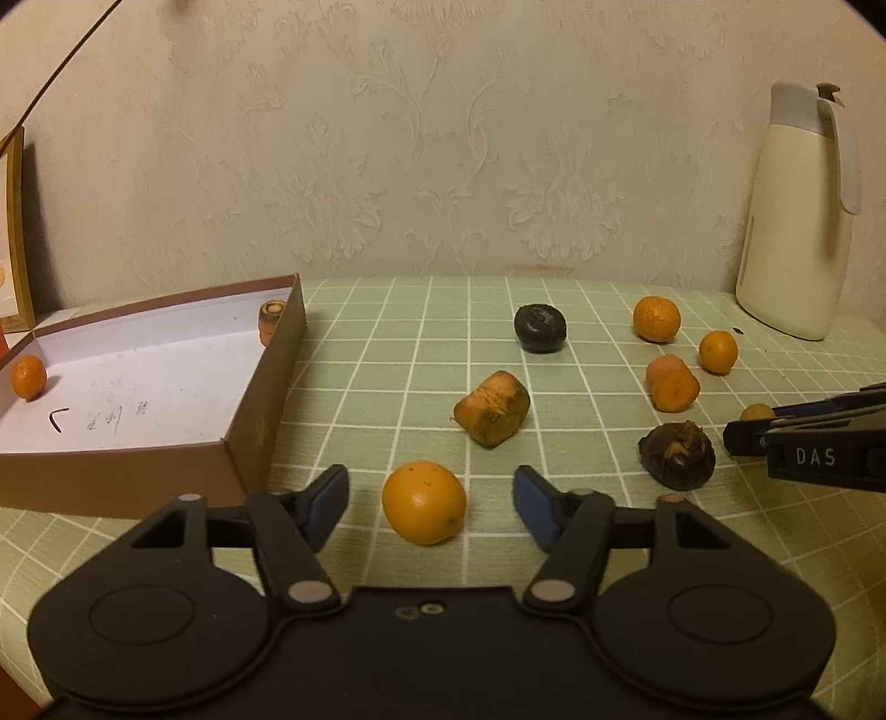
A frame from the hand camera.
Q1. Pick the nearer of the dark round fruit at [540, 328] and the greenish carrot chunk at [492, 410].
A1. The greenish carrot chunk is nearer.

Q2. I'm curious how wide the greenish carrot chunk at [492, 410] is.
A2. 3.6 centimeters wide.

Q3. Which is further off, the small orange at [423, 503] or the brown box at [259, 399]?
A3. Probably the brown box.

